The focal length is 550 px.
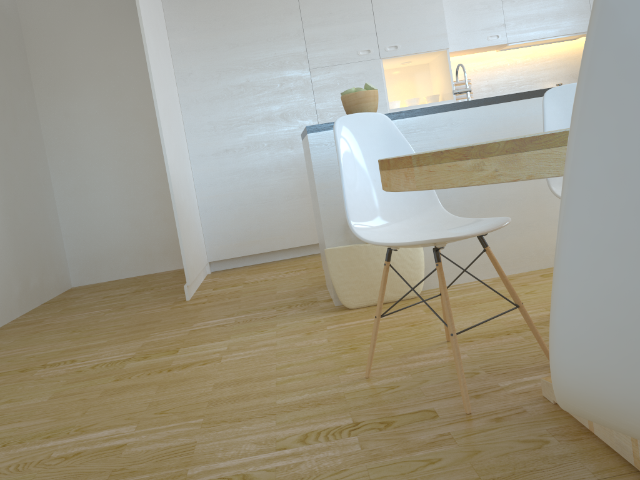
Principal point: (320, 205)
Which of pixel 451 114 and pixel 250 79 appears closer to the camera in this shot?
pixel 451 114

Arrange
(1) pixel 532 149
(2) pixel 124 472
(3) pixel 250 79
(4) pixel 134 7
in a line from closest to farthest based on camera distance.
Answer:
(1) pixel 532 149, (2) pixel 124 472, (3) pixel 250 79, (4) pixel 134 7

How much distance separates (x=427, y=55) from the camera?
15.9ft

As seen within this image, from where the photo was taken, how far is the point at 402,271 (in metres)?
2.77

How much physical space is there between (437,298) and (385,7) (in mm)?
2833

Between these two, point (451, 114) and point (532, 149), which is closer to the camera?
point (532, 149)

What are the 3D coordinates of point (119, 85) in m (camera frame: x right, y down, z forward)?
(-1.84, -1.09, 5.07)

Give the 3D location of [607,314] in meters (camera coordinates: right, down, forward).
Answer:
(0.21, 0.08, 0.40)

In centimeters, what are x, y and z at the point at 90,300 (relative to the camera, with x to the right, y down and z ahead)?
(-177, 74, 426)

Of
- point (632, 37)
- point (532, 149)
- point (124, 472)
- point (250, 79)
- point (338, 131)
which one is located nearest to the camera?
point (632, 37)

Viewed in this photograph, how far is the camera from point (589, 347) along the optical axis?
0.42m

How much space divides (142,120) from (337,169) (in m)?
2.90

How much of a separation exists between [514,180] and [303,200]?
382cm

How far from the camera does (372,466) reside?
4.37ft

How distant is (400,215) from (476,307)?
0.79 metres

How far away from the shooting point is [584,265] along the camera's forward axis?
40 centimetres

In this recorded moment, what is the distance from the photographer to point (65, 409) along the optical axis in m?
2.05

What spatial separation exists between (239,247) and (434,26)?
2483 millimetres

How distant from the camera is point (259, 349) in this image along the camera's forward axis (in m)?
2.38

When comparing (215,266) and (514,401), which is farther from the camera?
(215,266)

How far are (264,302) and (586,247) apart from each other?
2967mm

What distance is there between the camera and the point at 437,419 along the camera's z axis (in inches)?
59.6

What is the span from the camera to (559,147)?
81 cm
